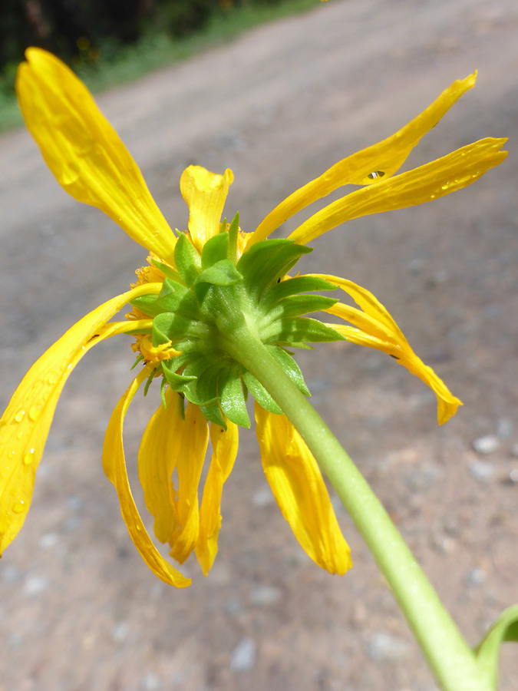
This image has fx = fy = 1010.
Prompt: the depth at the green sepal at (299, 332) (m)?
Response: 0.127m

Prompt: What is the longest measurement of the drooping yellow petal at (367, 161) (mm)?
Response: 34mm

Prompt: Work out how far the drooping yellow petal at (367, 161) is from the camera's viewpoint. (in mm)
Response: 123mm

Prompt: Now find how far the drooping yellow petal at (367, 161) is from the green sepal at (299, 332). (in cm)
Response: 2.3cm

